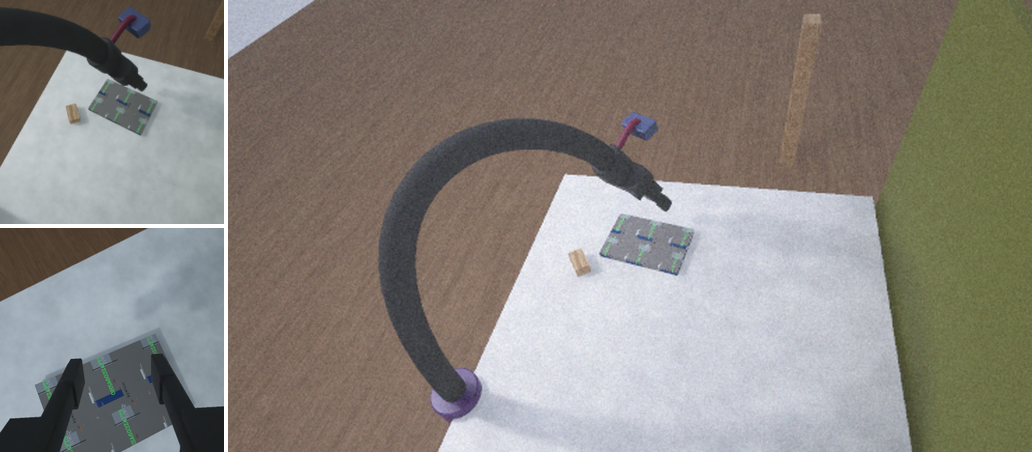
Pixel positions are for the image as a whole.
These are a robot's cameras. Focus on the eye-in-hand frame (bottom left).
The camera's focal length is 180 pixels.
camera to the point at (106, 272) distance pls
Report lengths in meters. 0.295 m
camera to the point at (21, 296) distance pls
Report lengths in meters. 0.279 m
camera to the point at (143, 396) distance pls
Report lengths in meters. 0.258 m
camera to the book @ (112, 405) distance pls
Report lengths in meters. 0.253 m
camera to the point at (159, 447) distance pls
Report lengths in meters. 0.263 m
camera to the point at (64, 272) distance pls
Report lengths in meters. 0.289 m
